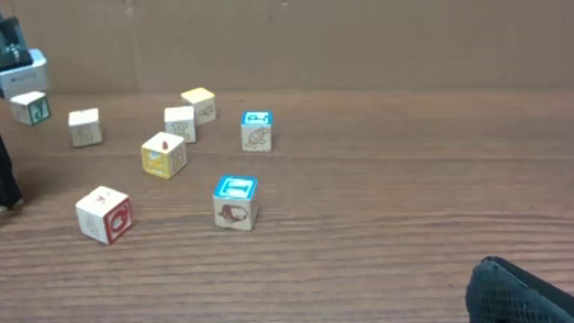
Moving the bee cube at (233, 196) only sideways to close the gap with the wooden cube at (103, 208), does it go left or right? left
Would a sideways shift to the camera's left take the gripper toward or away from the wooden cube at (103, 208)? toward
